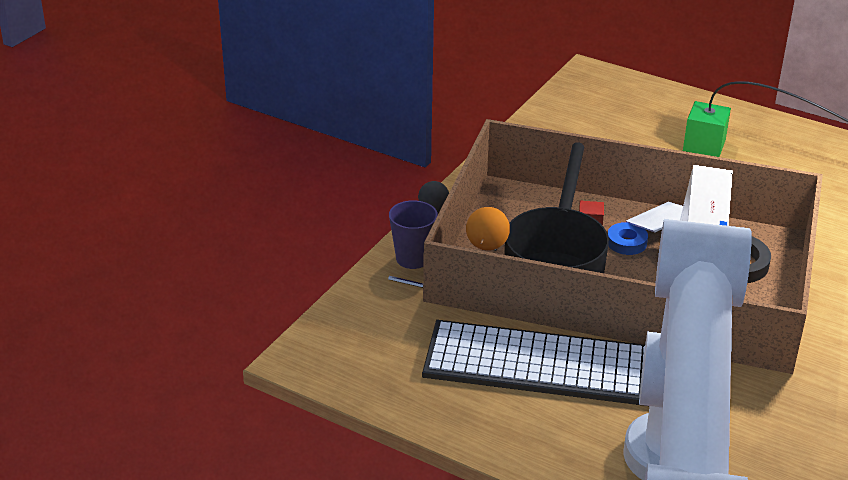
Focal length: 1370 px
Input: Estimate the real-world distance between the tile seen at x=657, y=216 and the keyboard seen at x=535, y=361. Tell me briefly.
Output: ~0.43 m
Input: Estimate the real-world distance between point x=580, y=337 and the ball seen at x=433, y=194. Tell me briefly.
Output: ~0.42 m
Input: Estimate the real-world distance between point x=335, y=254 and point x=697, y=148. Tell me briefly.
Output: ~1.32 m
